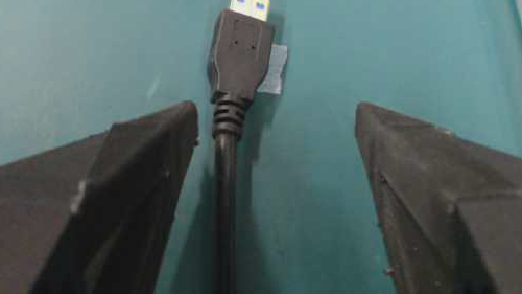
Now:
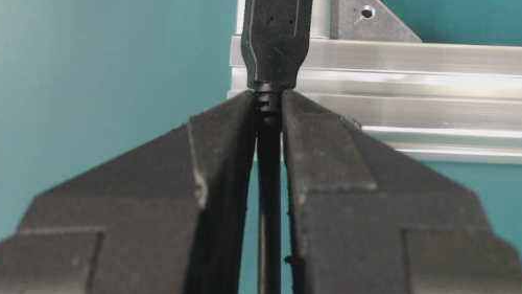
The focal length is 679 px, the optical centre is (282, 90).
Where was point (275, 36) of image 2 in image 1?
moved
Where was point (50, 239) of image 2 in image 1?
on the gripper
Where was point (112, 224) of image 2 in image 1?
on the gripper
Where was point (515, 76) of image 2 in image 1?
out of view
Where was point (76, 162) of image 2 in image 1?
out of view
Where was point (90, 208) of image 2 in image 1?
on the gripper
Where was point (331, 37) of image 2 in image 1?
out of view
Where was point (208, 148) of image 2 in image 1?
on the gripper
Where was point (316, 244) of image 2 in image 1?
on the gripper
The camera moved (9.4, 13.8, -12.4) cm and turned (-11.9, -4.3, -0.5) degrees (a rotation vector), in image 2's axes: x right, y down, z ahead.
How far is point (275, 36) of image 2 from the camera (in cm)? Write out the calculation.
In image 1: it moved, so can't triangulate
Depth by eye ≈ 16.3 cm
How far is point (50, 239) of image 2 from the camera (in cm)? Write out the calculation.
In image 1: it moves with the camera, so can't triangulate
Depth by eye ≈ 7.1 cm
